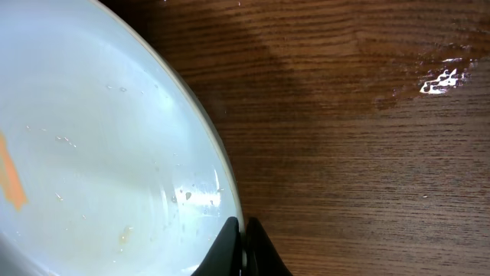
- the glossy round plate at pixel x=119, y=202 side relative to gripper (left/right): Left.
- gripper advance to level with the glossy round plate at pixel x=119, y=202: 2 centimetres.
